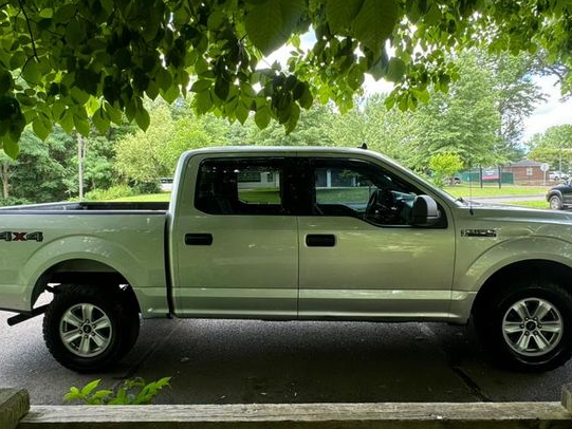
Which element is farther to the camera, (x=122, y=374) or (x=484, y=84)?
(x=484, y=84)

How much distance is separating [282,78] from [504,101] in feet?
179

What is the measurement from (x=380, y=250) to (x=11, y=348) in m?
4.04

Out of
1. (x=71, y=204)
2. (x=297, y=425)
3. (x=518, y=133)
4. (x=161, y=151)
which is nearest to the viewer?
(x=297, y=425)

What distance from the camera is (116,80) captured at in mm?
2137

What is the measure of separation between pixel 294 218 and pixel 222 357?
1613 mm

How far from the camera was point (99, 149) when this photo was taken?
116ft

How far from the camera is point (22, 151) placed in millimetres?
28583

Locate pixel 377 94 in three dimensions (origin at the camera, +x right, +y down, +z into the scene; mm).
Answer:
(5273, -6876, 25379)

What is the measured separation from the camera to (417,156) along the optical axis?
111 feet

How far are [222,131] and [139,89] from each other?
24.5 metres

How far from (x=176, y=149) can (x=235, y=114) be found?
61.6 ft

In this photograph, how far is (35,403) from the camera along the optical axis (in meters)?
3.56

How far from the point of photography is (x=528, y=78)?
146ft

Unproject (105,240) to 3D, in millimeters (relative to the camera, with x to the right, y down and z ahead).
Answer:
(-1613, 231, 4002)

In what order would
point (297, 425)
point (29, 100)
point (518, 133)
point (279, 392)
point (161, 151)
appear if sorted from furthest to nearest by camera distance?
1. point (518, 133)
2. point (161, 151)
3. point (279, 392)
4. point (29, 100)
5. point (297, 425)

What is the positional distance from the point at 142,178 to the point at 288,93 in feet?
97.5

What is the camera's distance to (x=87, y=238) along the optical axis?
4.02 meters

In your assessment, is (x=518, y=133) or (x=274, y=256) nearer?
(x=274, y=256)

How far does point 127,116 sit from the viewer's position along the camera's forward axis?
225cm

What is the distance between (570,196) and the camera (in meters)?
18.0

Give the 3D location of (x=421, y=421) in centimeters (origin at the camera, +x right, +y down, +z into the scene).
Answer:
(36, 55, 119)

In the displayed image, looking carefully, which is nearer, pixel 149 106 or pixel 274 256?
pixel 274 256
